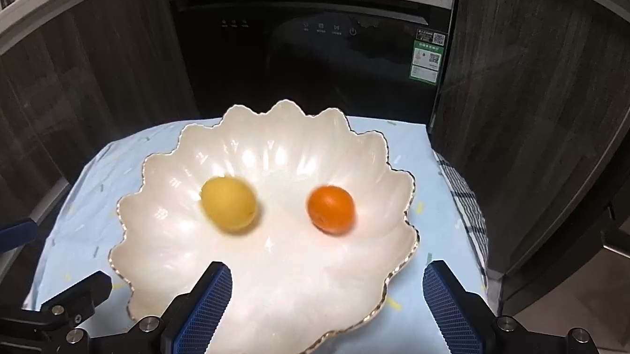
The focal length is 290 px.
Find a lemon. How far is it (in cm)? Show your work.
Pixel: (227, 199)
Endpoints: (229, 176), (229, 232)
Span in pixels = 232 − 176 = 56 px
True span ≈ 5.4 cm
Distance = focal length × true span ÷ span in pixels = 290 × 5.4 ÷ 56 = 28.0 cm
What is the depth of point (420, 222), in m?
0.294
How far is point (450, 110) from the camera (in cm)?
42.5
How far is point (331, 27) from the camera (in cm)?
41.4
